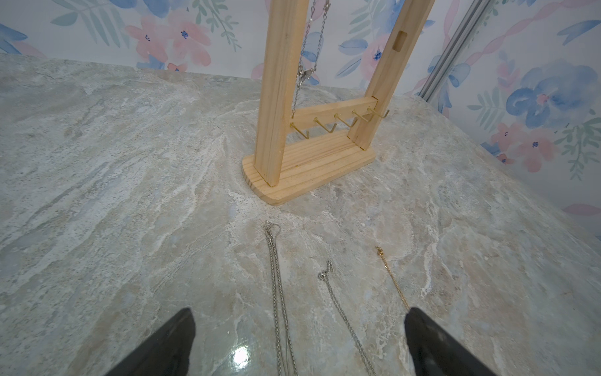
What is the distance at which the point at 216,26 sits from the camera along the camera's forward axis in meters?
0.457

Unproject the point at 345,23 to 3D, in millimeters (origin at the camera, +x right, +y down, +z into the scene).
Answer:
(109, -375, 540)

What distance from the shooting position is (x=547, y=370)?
23.0 centimetres

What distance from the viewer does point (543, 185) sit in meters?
0.528

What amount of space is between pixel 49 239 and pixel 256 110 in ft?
1.082

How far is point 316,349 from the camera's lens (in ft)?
0.634

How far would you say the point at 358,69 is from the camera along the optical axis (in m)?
0.634

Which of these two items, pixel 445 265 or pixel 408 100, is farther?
pixel 408 100

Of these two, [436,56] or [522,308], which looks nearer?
[522,308]

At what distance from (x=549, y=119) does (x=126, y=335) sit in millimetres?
830

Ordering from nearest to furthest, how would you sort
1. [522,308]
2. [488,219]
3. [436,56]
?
[522,308], [488,219], [436,56]

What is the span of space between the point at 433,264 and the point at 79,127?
0.500m

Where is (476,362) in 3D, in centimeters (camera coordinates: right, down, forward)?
(5.2, 4.8, 6.4)

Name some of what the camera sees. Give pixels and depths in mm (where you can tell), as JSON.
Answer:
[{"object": "gold chain", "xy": [393, 280]}, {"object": "fine silver chain", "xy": [345, 315]}, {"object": "thin silver necklace", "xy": [306, 58]}, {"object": "double silver chain", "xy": [275, 298]}, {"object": "jewelry display stand", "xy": [308, 168], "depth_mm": 338}]

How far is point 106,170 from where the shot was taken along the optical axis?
0.263m

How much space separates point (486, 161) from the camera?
1.750 ft

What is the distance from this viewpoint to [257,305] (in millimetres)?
205

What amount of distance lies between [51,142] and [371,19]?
657mm
